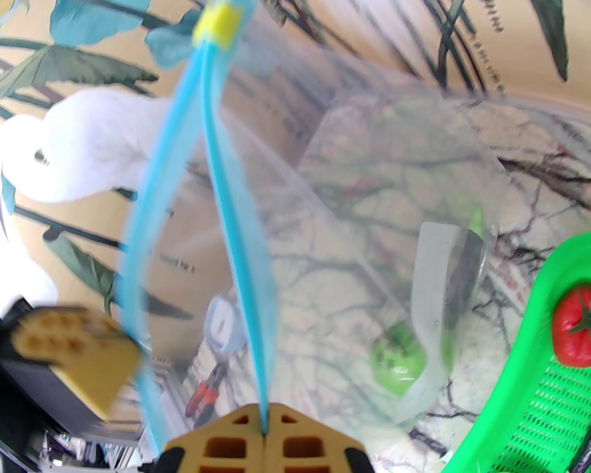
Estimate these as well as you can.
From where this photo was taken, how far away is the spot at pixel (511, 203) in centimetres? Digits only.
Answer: 26.6
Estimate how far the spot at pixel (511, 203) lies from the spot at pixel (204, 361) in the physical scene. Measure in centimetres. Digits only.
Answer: 57.7
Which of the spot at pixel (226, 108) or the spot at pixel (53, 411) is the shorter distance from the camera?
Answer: spot at pixel (53, 411)
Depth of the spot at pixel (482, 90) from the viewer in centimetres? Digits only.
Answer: 34.2
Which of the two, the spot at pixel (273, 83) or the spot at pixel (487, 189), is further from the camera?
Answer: spot at pixel (273, 83)
